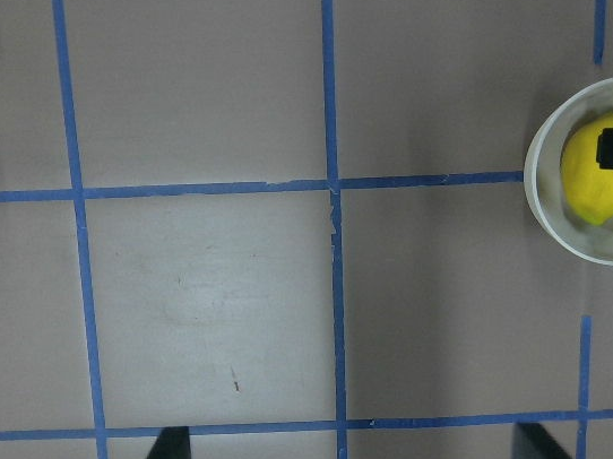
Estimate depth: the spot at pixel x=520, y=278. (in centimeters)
50.1 centimetres, roughly.
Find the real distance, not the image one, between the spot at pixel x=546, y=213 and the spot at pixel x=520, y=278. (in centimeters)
Just about 6.6 centimetres.
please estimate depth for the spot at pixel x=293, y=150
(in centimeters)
I'd say 48.7 centimetres.
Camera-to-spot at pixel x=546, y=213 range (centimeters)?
The spot at pixel x=546, y=213 sits about 49.2 centimetres away.
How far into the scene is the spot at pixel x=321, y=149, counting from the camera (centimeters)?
Looks like 48.7 centimetres.
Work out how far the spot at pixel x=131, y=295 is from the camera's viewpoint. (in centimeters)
About 50.3 centimetres from the camera.
